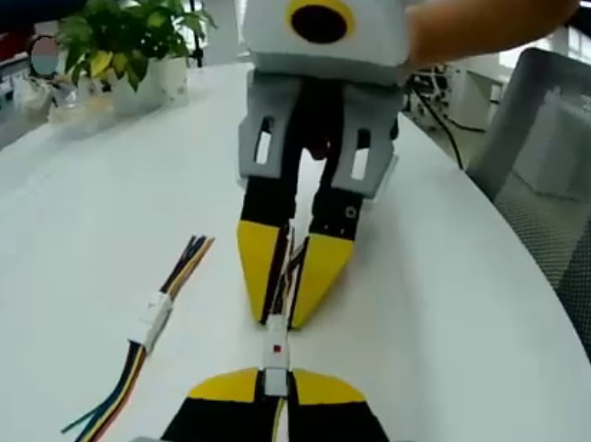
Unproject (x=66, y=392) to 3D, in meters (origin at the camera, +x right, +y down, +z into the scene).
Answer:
(-0.115, 0.087, 0.101)

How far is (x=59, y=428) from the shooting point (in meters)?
0.084

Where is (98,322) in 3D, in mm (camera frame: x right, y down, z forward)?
(-115, 59, 142)

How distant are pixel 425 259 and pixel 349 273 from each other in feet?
0.178

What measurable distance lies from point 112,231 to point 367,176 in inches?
8.04

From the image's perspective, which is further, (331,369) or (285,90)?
(285,90)

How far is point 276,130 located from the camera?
5.76 inches

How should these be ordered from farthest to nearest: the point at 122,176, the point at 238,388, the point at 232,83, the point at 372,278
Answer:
1. the point at 232,83
2. the point at 122,176
3. the point at 372,278
4. the point at 238,388

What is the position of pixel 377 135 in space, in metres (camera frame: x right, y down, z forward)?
(0.041, -0.043, 0.142)

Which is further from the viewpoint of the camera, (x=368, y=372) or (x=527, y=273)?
(x=527, y=273)

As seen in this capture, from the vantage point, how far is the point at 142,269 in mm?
180

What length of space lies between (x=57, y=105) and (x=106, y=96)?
0.887 metres

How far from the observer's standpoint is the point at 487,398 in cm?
10.2

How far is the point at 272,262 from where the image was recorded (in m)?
0.139

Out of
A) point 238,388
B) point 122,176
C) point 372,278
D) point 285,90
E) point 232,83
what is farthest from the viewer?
point 232,83

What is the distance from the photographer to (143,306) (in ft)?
0.507

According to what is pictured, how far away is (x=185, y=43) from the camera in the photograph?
23.16 inches

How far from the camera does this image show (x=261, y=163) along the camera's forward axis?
145 mm

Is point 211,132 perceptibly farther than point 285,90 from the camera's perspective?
Yes

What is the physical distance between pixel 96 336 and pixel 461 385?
7.52 inches

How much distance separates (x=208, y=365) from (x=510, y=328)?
164 mm

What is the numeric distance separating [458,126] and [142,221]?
3810mm

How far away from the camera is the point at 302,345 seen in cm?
13.6
